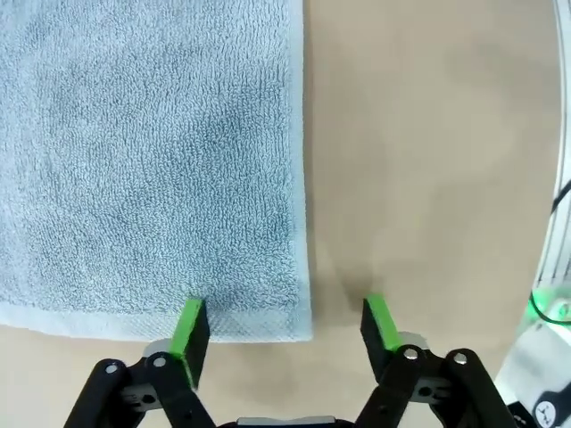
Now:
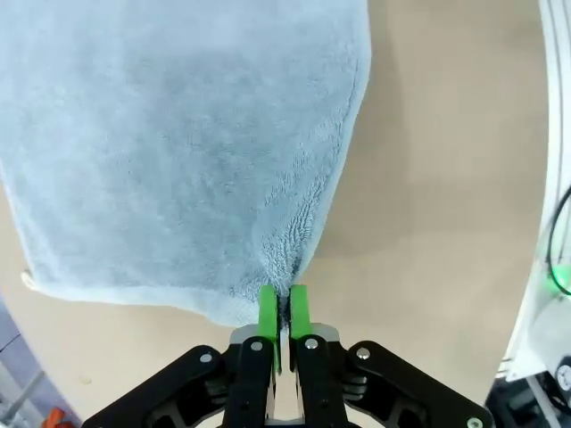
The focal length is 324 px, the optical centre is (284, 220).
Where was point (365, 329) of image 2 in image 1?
[298, 384]
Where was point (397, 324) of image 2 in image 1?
[344, 377]
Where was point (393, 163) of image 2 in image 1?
[342, 140]
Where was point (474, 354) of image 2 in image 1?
hidden
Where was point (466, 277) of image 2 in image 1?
[444, 315]
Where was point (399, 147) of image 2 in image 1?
[352, 115]
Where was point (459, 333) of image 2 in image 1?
hidden
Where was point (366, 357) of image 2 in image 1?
on the gripper
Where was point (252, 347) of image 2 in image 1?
on the gripper
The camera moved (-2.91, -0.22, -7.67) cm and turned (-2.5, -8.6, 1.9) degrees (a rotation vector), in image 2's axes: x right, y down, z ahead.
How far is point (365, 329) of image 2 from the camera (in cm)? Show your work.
Match in image 1: (298, 384)
Lens distortion: too large to triangulate
Depth by eye ≈ 24.9 cm
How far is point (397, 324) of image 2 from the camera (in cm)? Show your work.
Match in image 1: (344, 377)
Lens distortion: too large to triangulate
Depth by eye ≈ 24.4 cm
